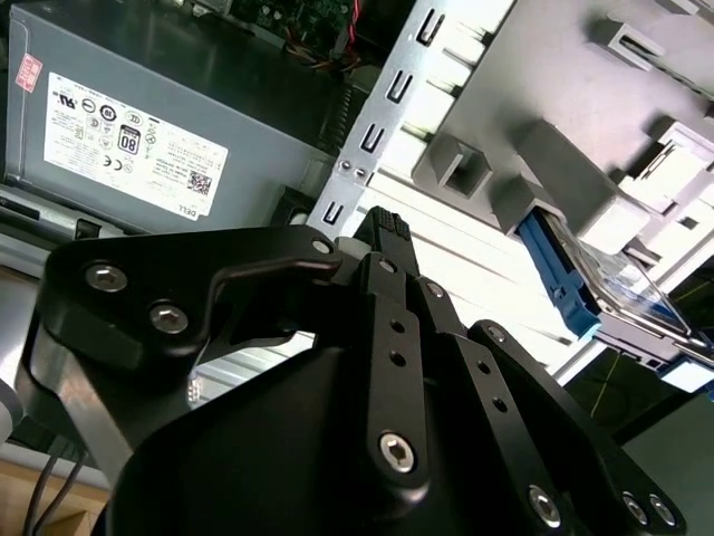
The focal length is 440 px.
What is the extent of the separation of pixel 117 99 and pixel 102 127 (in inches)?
0.63

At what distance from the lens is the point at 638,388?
1.590 m

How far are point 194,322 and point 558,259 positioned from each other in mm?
265

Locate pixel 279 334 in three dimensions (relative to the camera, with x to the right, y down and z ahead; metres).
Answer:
(-0.018, 0.017, 0.107)

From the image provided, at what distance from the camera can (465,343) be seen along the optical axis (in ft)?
0.332

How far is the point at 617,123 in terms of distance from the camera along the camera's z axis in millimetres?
330

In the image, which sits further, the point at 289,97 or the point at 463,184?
the point at 463,184

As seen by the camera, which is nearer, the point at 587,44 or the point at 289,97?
the point at 289,97

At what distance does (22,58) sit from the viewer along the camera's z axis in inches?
7.03

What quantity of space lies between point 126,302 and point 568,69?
13.35 inches

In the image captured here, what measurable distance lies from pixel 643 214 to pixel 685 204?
0.186 metres

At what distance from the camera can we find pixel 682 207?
0.358 m

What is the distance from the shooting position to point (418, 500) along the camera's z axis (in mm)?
61

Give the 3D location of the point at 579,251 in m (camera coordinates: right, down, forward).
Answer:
(0.151, -0.009, 0.296)

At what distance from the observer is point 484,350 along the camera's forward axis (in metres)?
0.103

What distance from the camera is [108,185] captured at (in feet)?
0.685

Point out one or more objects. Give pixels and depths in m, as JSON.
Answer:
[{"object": "disk", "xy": [625, 295], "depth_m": 0.270}]

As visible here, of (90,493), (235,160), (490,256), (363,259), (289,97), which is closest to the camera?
(363,259)
